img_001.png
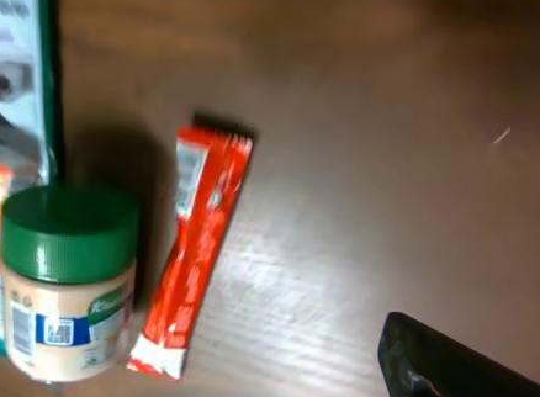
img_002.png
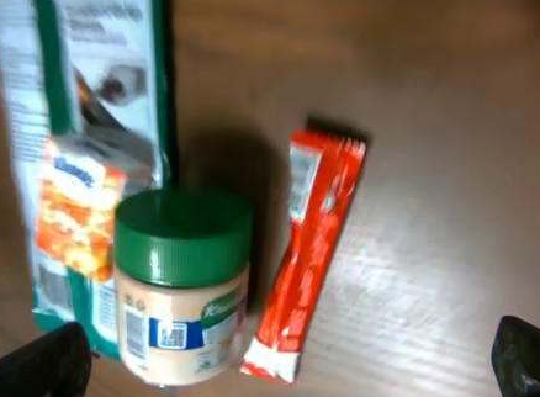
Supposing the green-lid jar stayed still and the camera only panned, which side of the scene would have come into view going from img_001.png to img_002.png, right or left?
Left
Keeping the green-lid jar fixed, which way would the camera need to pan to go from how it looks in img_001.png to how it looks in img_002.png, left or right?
Left
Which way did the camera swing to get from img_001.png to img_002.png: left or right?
Left
